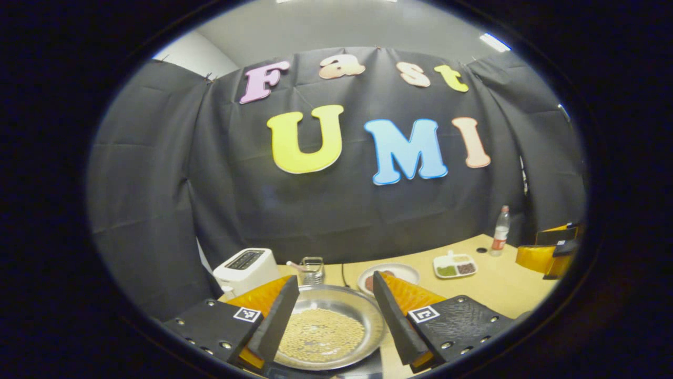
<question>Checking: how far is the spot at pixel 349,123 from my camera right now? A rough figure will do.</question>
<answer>724 mm</answer>
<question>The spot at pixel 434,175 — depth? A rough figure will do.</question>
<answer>713 mm</answer>
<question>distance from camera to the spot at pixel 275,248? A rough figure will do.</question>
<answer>737 mm</answer>
